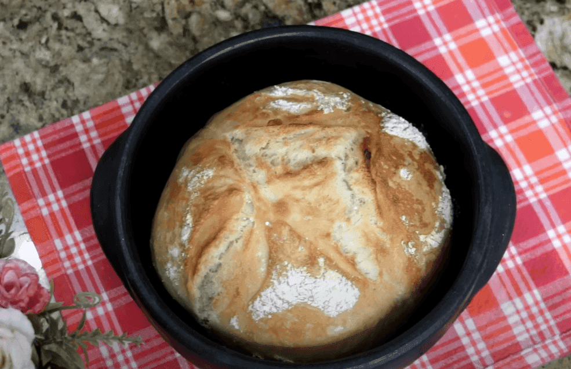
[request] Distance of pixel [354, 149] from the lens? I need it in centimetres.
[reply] 49.9 cm from the camera.
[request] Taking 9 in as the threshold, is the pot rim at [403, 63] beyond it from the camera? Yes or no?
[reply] yes
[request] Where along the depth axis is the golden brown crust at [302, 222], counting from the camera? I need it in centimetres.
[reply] 48.4 cm, roughly.
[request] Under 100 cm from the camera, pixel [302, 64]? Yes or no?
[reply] yes
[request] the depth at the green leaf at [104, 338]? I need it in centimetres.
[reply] Roughly 49.9 cm.
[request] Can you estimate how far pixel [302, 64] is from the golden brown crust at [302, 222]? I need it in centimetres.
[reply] Around 12.9 cm, point to point.
